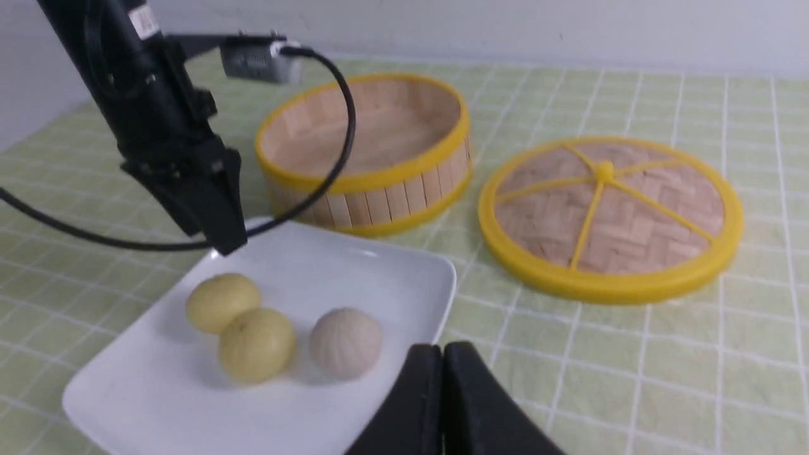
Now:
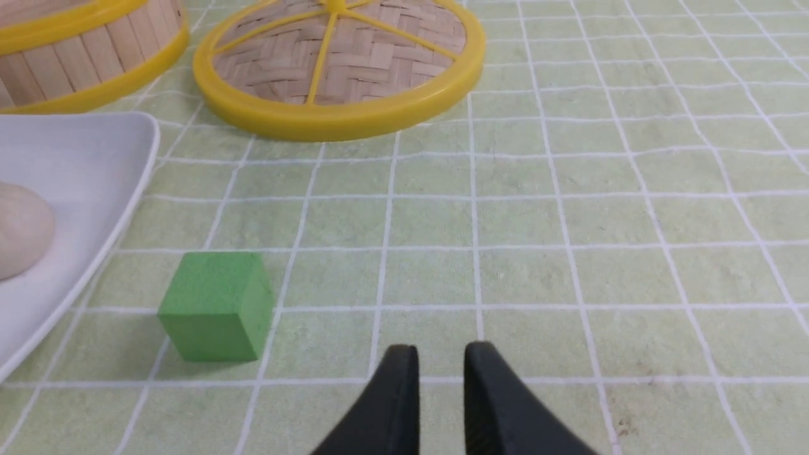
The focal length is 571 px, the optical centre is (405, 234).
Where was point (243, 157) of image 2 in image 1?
[512, 303]
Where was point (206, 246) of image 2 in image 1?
hidden
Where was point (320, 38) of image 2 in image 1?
[586, 205]
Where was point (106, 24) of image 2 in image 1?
[422, 172]
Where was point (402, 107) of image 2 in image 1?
[658, 287]
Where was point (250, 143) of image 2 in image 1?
[518, 290]
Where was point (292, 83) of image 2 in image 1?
[559, 245]
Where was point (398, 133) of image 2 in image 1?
[648, 307]
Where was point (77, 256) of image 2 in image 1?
[392, 373]
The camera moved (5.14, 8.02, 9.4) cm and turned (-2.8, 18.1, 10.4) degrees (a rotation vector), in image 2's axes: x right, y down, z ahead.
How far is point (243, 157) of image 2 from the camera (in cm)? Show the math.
Match in image 1: (512, 303)
Lens distortion: small
With the camera's turn undone = (512, 303) rotated by (2.8, -18.1, -10.4) degrees = (339, 270)
Shift in y = 270 - 157 = 113 px
Pixels from centre = 270 - 234 = 36 px
Depth = (focal length × move down - pixels from centre × move ahead) / shift = (571 × 8.02 - 36 × 9.4) / 113 = (4579.42 - 338.4) / 113 = 4241.02 / 113 = 37.5 cm
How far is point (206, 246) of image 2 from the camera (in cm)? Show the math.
Match in image 1: hidden, so can't triangulate
Depth by eye ≈ 31.1 cm
